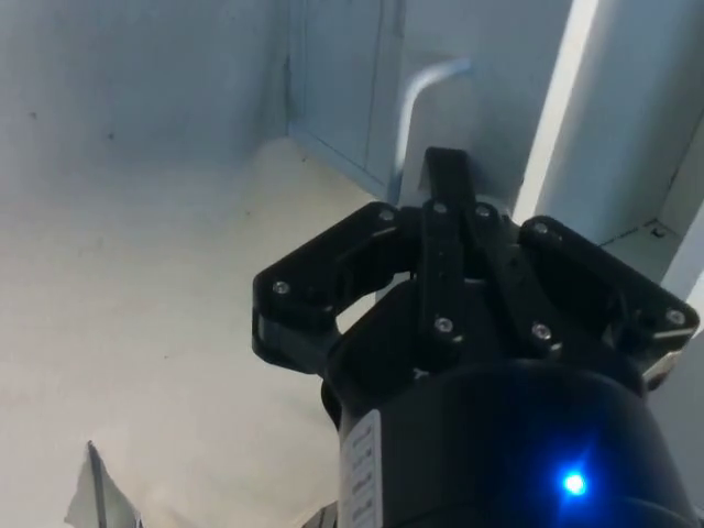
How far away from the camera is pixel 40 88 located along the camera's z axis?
41.8 cm

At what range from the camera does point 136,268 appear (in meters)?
0.551

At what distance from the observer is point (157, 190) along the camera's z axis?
0.521m

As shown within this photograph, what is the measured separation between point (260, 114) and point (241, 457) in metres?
0.462

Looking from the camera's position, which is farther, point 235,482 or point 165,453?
point 235,482

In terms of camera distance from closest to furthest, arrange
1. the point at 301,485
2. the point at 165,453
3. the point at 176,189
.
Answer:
the point at 176,189 < the point at 165,453 < the point at 301,485

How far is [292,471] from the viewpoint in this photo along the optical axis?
0.949 m

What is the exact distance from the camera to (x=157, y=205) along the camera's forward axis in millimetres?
528

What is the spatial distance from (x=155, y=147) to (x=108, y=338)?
6.96 inches

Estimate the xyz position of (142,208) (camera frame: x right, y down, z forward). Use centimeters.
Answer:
(-16.4, -5.2, 52.1)

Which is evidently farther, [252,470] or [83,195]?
[252,470]

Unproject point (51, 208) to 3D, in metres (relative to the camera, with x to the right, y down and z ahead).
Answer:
(-0.210, -0.047, 0.468)

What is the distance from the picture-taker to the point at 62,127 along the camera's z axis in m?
0.441

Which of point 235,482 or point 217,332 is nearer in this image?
point 217,332

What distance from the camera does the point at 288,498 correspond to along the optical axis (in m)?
0.990

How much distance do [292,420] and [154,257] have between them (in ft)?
1.258

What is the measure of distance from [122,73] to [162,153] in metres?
0.071

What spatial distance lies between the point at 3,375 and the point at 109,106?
22.9 centimetres

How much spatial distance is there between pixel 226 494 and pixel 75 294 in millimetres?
428

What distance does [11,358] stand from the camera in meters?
0.517

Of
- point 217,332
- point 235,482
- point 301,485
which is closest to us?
point 217,332

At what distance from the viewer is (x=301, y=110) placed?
0.561 m

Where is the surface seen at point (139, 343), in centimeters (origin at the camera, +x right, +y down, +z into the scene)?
(-19.2, 6.1, 60.1)
